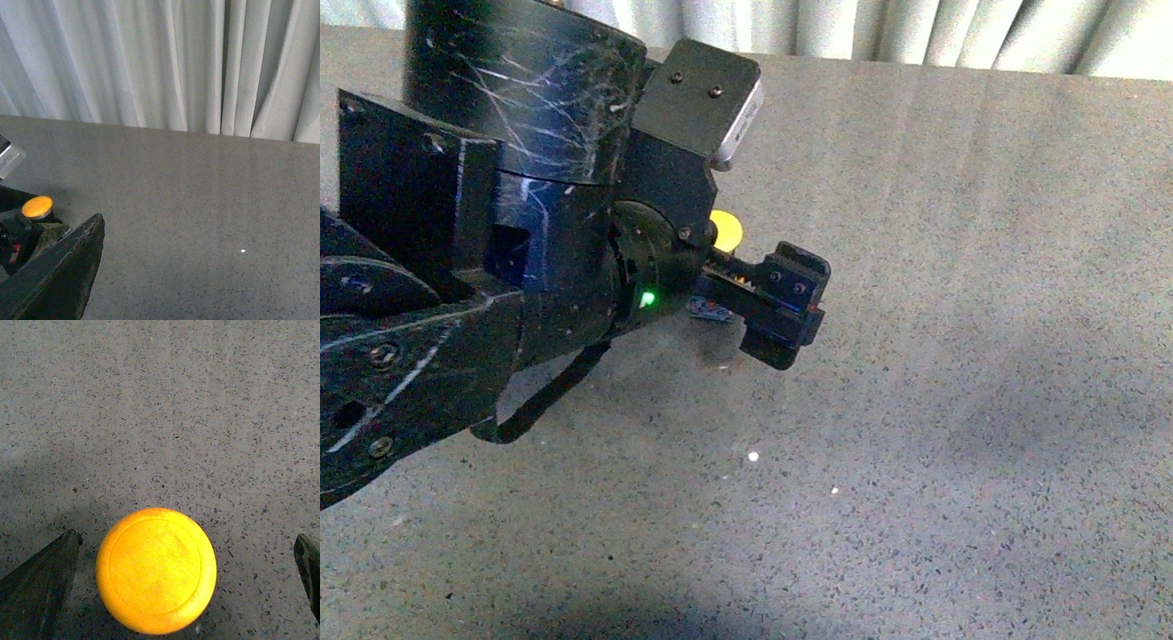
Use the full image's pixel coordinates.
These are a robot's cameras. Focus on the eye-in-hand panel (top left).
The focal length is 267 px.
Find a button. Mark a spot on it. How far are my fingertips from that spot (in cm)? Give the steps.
Where the fingertips would meet: at (213, 222), depth ≈ 10.0 cm
Button: at (36, 207), depth ≈ 35.2 cm
Forward = object depth - fingertip depth = 35.2 - 10.0 = 25.2 cm
Right of the fingertips ≈ -21.6 cm
Down from the fingertips ≈ 3.7 cm
Distance = sqrt(forward^2 + right^2 + down^2) = sqrt(25.2^2 + (-21.6)^2 + 3.7^2) = 33.4 cm
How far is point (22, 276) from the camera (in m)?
0.066
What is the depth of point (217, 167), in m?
0.559
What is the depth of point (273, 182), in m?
0.510
